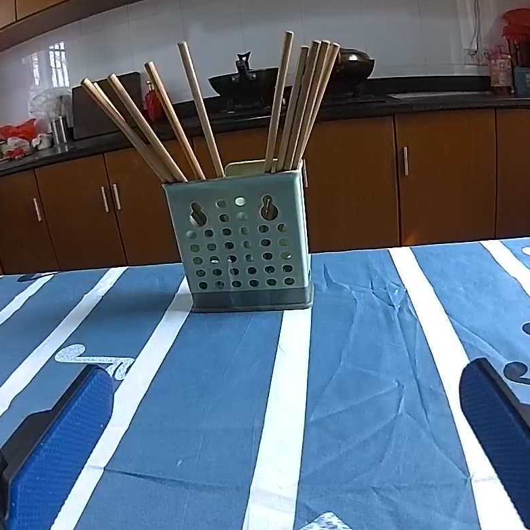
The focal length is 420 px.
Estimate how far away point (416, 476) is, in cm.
21.4
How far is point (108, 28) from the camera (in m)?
1.886
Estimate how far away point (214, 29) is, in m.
1.875
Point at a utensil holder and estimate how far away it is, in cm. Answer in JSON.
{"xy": [241, 226], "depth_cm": 39.7}
